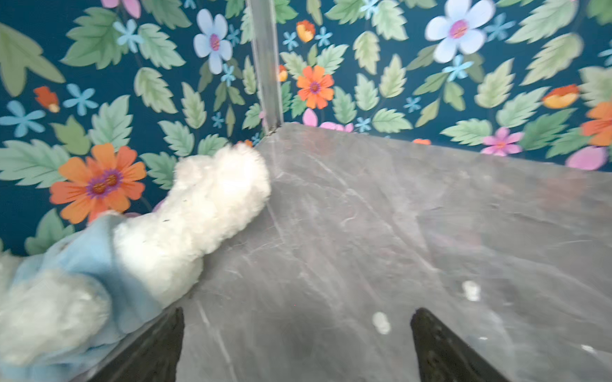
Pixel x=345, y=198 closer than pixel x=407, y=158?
Yes
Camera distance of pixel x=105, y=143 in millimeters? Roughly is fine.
288
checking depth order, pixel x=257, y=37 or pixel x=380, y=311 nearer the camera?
pixel x=380, y=311
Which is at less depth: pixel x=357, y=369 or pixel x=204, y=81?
pixel x=357, y=369
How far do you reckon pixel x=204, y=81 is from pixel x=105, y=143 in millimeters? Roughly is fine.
188
